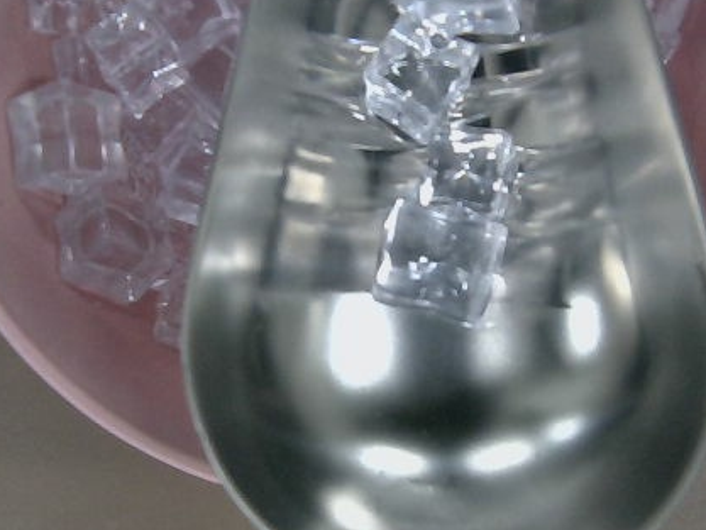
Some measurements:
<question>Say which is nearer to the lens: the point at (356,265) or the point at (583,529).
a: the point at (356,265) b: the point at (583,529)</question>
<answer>b</answer>
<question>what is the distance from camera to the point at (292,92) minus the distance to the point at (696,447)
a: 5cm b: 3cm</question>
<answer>b</answer>
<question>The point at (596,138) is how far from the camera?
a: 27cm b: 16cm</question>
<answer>b</answer>
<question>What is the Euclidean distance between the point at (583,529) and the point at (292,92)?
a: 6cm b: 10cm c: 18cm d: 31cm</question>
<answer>b</answer>
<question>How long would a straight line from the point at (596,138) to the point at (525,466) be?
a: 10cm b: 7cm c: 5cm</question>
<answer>b</answer>
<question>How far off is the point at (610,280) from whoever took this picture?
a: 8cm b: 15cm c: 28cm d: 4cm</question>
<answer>b</answer>
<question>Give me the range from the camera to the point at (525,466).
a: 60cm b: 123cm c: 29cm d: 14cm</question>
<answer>d</answer>
